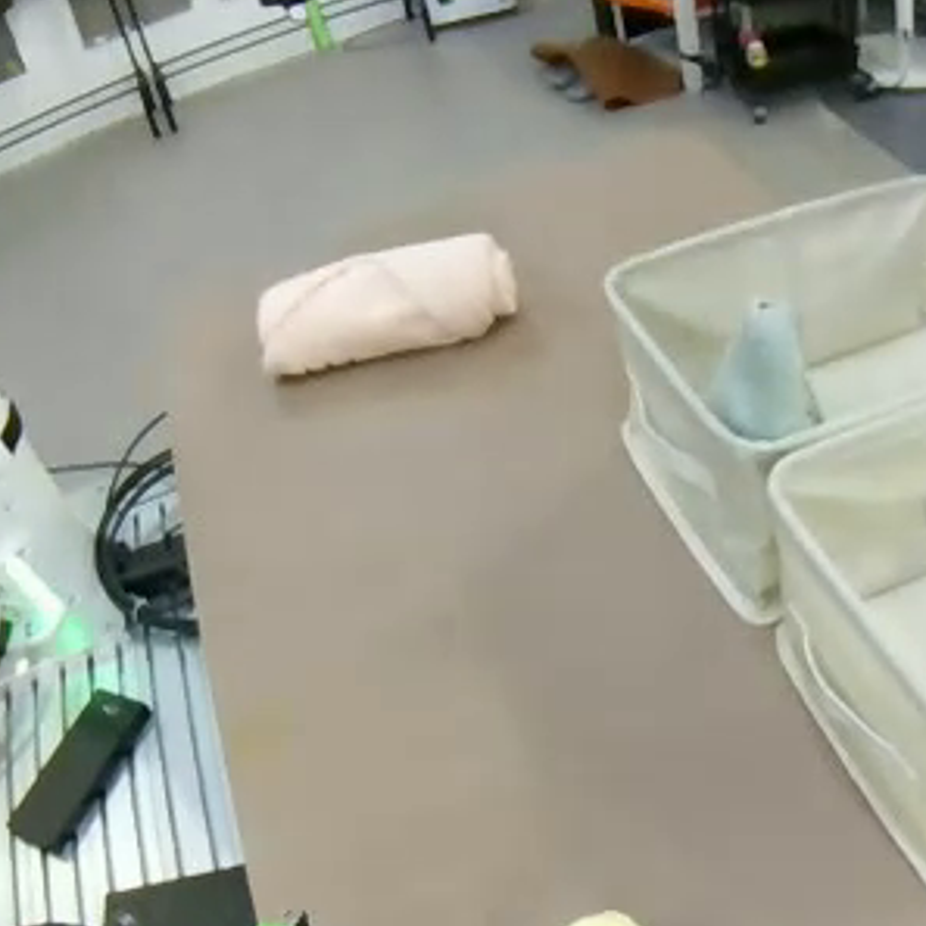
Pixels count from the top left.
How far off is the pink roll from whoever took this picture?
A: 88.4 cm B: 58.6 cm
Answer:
A
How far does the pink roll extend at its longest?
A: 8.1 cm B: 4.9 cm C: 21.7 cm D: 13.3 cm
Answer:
C
